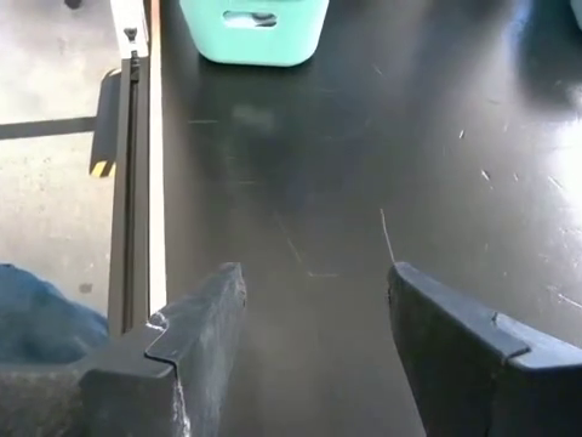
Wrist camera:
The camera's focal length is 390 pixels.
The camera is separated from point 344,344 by 185 millimeters.
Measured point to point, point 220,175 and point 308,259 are 73 millimeters apart.
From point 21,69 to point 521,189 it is 1569 millimeters.
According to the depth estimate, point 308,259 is 206 millimeters from the camera.
